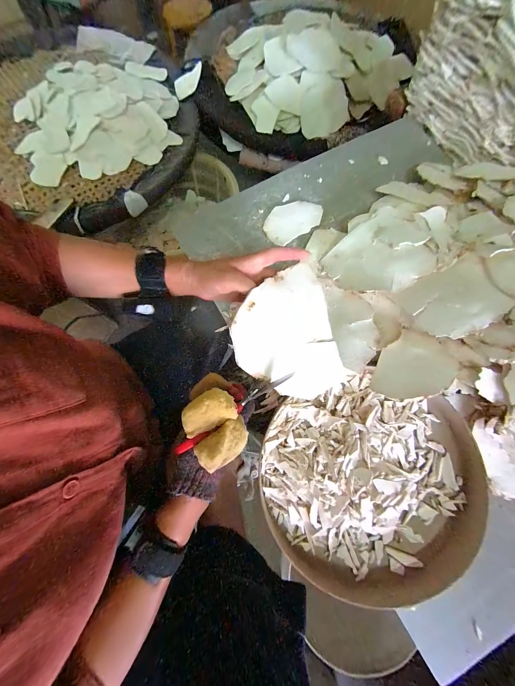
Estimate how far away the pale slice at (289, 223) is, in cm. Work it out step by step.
Endpoints: (266, 237), (321, 205)
Real size: about 12.4 cm
Size in pixels = sqrt((321 - 266)^2 + (237 - 205)^2) = 64 px
Focal length: about 240 px
Depth = focal length * real size / size in pixels = 240 * 12.4 / 64 = 46.5 cm
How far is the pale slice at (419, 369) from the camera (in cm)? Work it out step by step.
Endpoints: (375, 368), (459, 368)
Real size: about 12.0 cm
Size in pixels = 459 - 375 = 84 px
Depth = focal length * real size / size in pixels = 240 * 12.0 / 84 = 34.3 cm
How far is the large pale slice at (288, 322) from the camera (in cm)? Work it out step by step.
Endpoints: (278, 273), (314, 398)
Real size: about 17.3 cm
Size in pixels = sqrt((314 - 278)^2 + (398 - 273)^2) = 130 px
Depth = focal length * real size / size in pixels = 240 * 17.3 / 130 = 31.9 cm
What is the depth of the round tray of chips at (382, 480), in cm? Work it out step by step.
Endpoints: (369, 374), (369, 609)
Real size: about 34.8 cm
Size in pixels = 609 - 374 = 235 px
Depth = focal length * real size / size in pixels = 240 * 34.8 / 235 = 35.5 cm
